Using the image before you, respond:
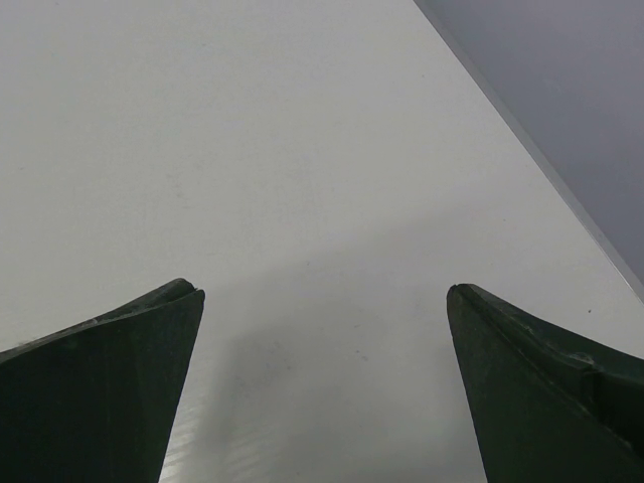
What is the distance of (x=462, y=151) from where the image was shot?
274 mm

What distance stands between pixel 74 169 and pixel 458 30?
0.303 meters

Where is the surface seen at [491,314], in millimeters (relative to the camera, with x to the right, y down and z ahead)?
(44, 19, 112)

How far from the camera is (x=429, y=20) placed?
1.148 ft

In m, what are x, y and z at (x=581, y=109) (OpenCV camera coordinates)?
(0.161, -0.082, 0.263)

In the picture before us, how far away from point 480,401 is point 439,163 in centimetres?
17.8

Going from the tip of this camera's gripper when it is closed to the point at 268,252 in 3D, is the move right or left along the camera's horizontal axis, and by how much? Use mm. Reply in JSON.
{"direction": "left", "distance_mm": 28}

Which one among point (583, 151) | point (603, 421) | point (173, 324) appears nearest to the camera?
point (603, 421)

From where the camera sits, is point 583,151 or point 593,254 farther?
point 583,151

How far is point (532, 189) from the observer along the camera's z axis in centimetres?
26.3

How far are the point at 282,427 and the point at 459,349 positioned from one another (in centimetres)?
8.7

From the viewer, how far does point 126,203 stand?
23.3cm

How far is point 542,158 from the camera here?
0.294 m

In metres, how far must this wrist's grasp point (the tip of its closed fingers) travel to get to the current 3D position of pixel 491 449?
0.069

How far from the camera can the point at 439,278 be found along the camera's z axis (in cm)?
22.7

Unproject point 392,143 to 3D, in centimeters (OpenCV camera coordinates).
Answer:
(4.5, -6.2, 27.3)

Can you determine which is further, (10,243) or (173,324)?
(10,243)

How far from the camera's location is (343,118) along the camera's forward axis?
0.280 meters

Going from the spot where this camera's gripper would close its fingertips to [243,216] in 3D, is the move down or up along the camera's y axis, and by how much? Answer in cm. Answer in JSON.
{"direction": "up", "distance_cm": 3.1}

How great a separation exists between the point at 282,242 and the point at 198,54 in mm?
159

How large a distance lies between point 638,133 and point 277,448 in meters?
0.252

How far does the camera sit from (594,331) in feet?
0.719

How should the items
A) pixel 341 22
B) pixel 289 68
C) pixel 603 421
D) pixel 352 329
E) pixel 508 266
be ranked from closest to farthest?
pixel 603 421
pixel 352 329
pixel 508 266
pixel 289 68
pixel 341 22

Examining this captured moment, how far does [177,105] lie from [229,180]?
0.227 ft

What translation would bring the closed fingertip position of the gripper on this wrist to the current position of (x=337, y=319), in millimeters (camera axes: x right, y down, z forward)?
(7, 20, 61)

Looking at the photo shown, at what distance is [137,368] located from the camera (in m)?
0.104

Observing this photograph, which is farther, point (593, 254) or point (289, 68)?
point (289, 68)
